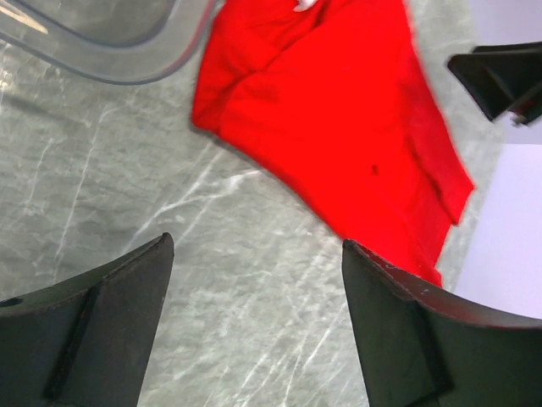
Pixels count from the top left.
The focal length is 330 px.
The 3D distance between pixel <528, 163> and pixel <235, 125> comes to 857 mm.
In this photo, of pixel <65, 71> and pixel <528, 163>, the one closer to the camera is pixel <65, 71>.
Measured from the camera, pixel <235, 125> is 248 mm away.
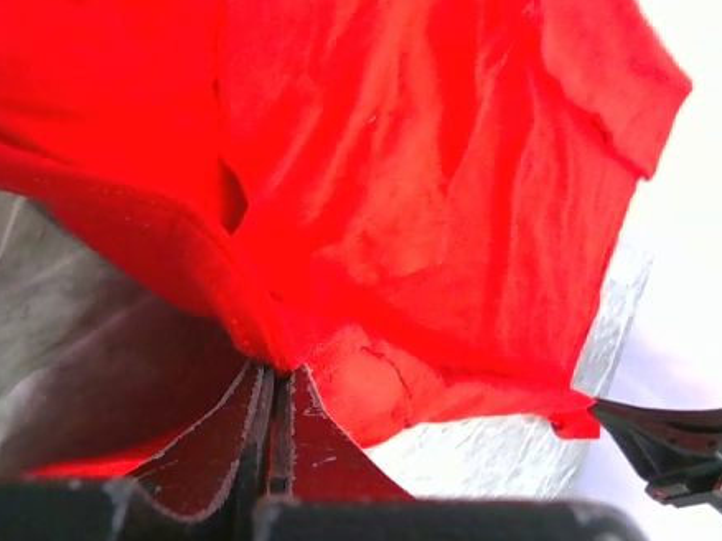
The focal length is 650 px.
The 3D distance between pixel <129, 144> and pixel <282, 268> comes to 92 mm.
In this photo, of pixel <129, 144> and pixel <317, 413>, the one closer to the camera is pixel <317, 413>.
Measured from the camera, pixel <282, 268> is 269 mm away.
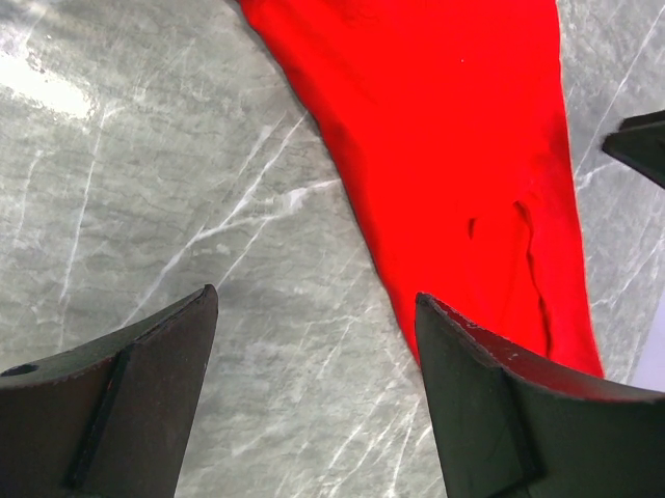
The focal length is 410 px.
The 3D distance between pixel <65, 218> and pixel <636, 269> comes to 704 mm.
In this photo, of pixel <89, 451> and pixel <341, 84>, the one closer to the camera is pixel <89, 451>.
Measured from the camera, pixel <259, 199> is 244 mm away.
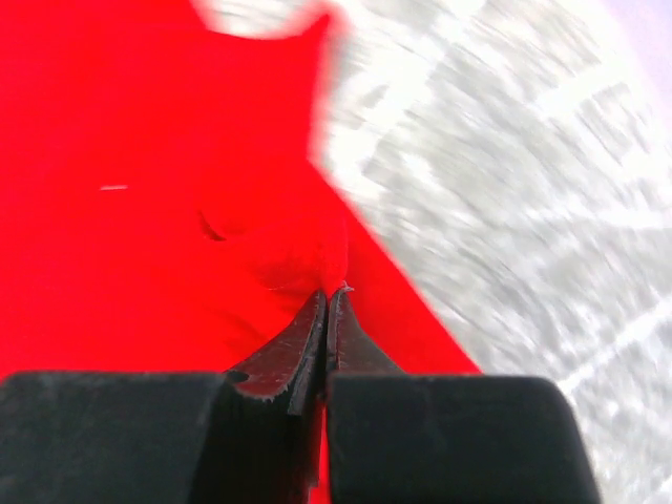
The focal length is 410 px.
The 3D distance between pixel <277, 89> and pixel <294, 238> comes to 62 mm.
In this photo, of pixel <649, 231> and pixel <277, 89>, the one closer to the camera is pixel <277, 89>.
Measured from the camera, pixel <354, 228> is 187 mm away.
